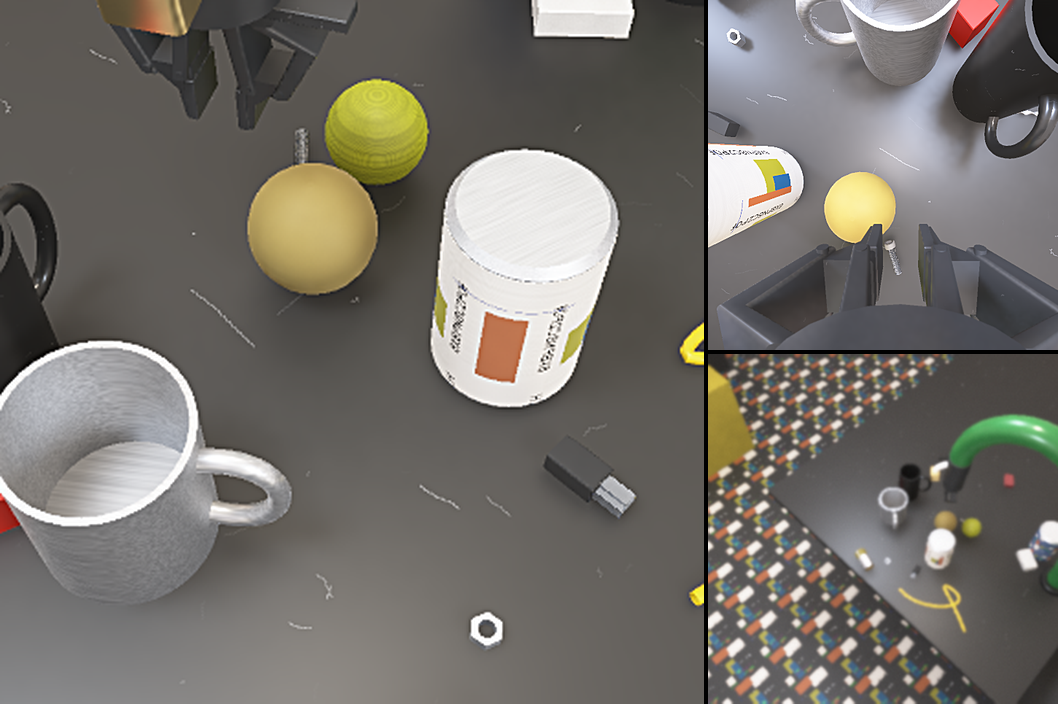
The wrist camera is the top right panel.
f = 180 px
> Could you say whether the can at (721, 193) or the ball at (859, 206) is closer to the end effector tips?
The ball
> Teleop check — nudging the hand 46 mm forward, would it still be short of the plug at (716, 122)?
Yes
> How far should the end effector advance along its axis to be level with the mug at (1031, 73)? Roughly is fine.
11 mm
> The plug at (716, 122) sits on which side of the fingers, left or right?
Left
